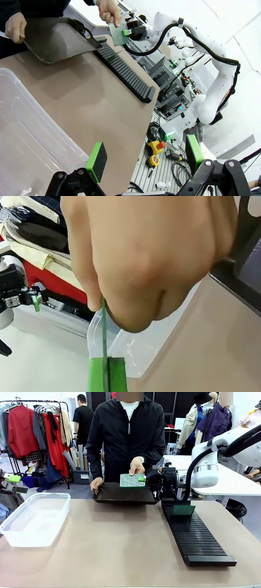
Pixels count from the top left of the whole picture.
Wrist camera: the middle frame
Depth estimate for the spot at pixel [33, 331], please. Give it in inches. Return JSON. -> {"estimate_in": 71.4}
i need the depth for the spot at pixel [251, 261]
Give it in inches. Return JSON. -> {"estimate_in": 14.9}
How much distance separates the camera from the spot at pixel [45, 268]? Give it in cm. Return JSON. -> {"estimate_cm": 178.4}
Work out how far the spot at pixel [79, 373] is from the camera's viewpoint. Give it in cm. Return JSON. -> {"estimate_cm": 187.0}
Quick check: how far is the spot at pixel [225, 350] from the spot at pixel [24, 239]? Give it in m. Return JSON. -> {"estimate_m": 1.504}
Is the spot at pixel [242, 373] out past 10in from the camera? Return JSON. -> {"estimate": true}
